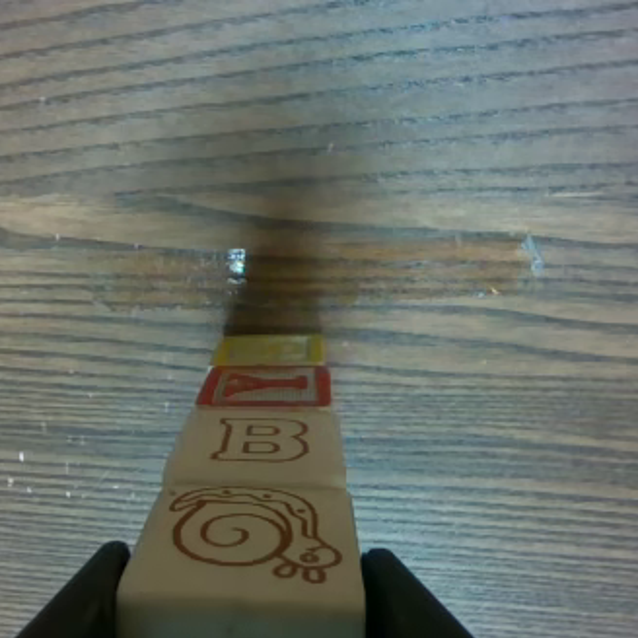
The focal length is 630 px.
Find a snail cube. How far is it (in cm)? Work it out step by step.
Pixel: (240, 592)
Endpoints: (117, 591), (362, 591)
Size in the image = 362 - 117 = 245 px
True size ~ 2.9 cm
Depth = focal length * true size / size in the image = 630 * 2.9 / 245 = 7.5 cm
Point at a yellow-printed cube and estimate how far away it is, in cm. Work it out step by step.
Pixel: (244, 351)
Endpoints: (216, 350), (323, 350)
Size in the image = 323 - 216 = 107 px
True size ~ 3.0 cm
Depth = focal length * true size / size in the image = 630 * 3.0 / 107 = 17.7 cm
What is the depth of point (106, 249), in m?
0.188
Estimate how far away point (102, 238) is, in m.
0.187
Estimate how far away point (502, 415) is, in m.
0.190
